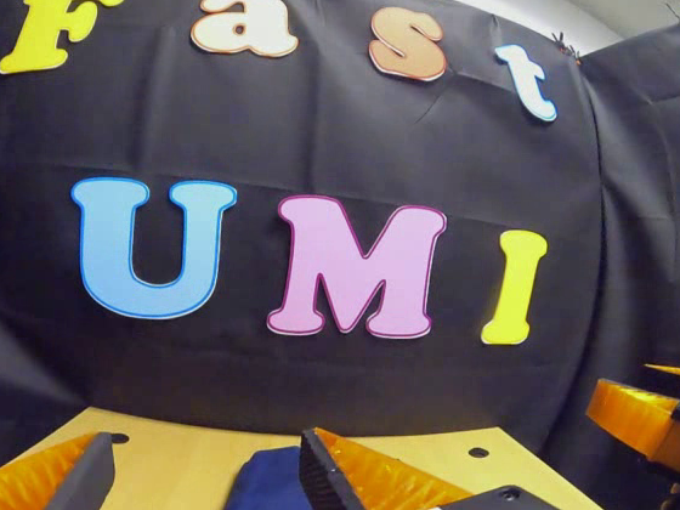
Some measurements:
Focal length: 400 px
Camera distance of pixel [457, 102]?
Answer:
Roughly 33.0 inches
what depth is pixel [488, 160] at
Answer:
Roughly 33.6 inches
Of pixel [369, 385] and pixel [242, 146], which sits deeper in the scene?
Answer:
Pixel [369, 385]
